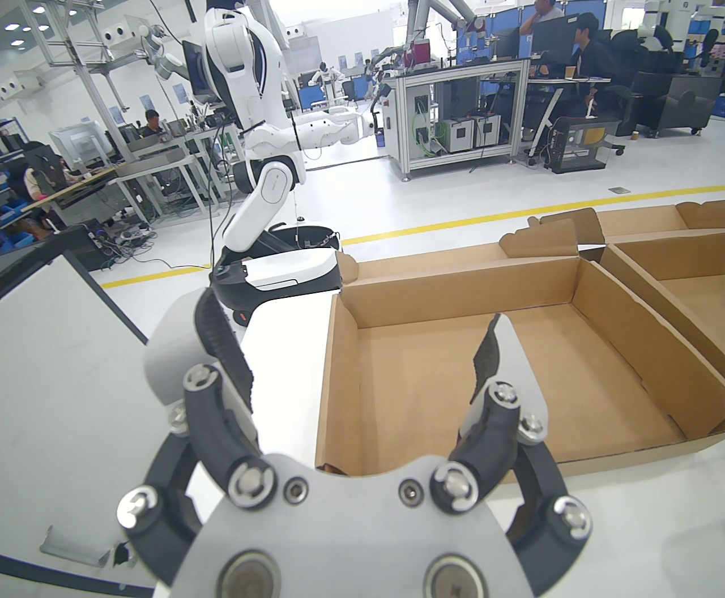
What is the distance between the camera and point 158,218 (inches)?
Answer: 140.1in
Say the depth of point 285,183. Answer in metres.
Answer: 1.222m
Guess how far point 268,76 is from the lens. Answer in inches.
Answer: 38.5in
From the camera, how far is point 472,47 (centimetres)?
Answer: 270.8cm
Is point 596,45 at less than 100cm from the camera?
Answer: No
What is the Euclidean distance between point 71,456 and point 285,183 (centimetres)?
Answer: 116.7cm
